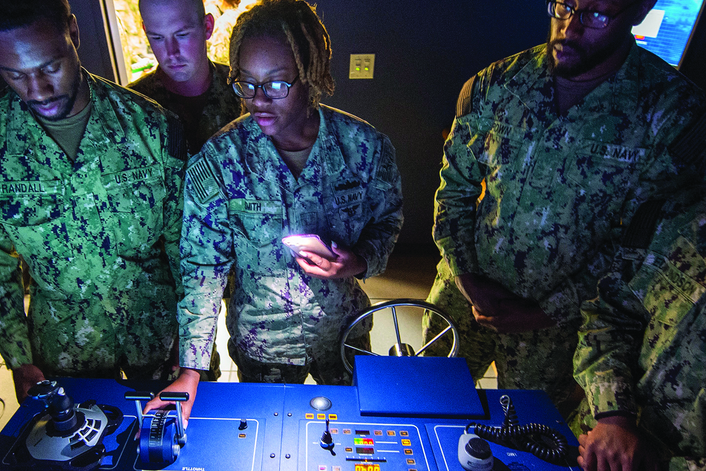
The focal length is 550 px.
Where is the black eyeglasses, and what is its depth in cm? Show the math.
Location: (267, 88)
Edges: (231, 88), (291, 87)
Size in pixels = sqrt((291 - 231)^2 + (88 - 87)^2) = 60 px
Real size ≈ 12.3 cm
Depth = focal length * real size / size in pixels = 550 * 12.3 / 60 = 112.8 cm
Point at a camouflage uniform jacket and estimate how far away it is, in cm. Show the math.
Location: (71, 231)
Edges: (86, 74), (96, 375)
Size in pixels = sqrt((96 - 86)^2 + (375 - 74)^2) = 301 px
Real size ≈ 69.2 cm
Depth = focal length * real size / size in pixels = 550 * 69.2 / 301 = 126.4 cm
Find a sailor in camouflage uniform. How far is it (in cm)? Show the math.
Location: (208, 112)
Edges: (128, 86), (238, 115)
Size in pixels = sqrt((238 - 128)^2 + (115 - 86)^2) = 114 px
Real size ≈ 33.2 cm
Depth = focal length * real size / size in pixels = 550 * 33.2 / 114 = 160.2 cm
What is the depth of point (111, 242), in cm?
128.7
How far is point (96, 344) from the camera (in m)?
1.348
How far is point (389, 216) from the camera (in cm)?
132.2
